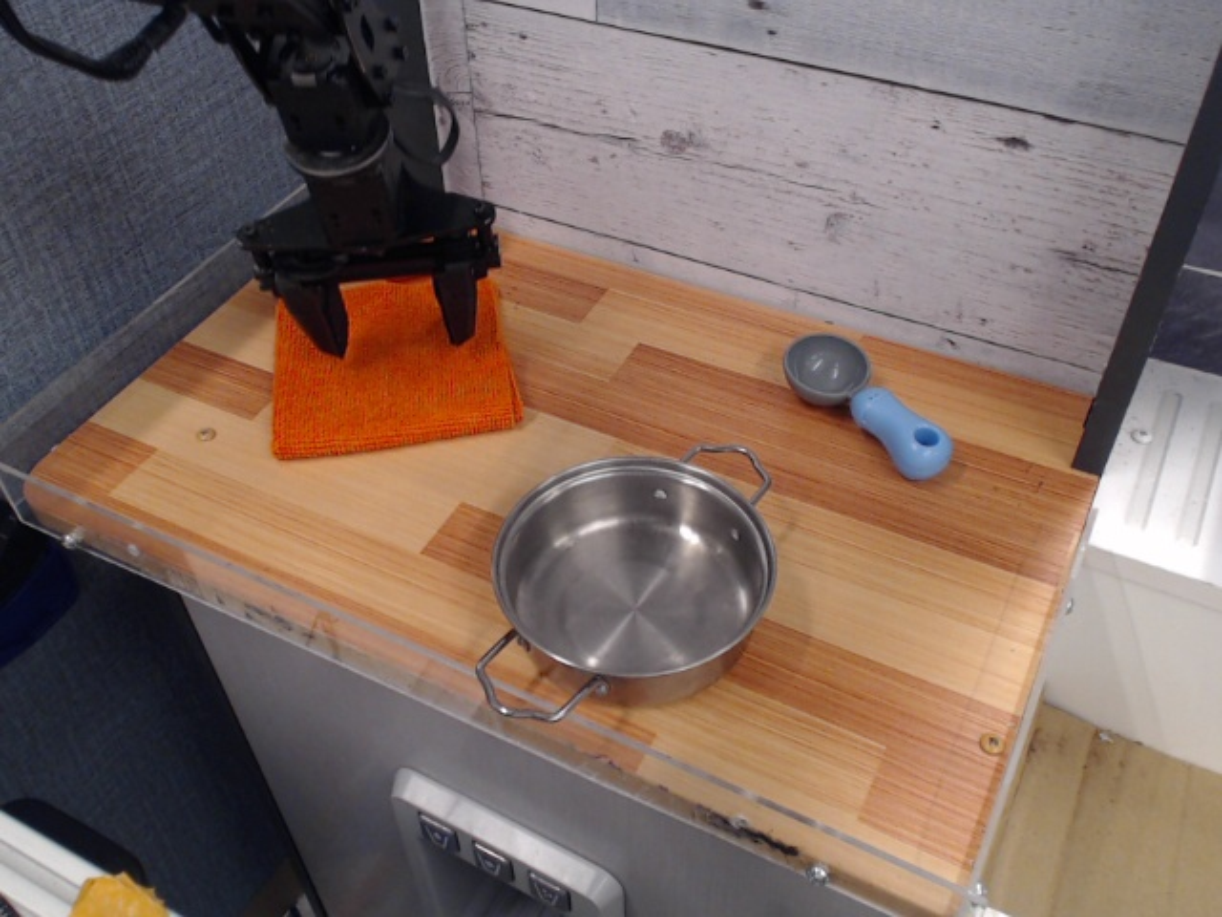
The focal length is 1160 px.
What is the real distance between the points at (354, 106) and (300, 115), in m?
0.020
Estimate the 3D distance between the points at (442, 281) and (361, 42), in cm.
11.4
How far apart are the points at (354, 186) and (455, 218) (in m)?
0.045
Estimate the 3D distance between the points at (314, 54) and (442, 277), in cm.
10.4
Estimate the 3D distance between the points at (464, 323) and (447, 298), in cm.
1.8
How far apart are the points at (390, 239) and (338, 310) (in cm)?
7.2
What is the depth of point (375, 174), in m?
0.428
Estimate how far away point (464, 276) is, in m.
0.471
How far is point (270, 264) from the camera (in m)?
0.476
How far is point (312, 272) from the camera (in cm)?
47.5
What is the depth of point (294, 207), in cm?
47.0
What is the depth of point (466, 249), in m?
0.471
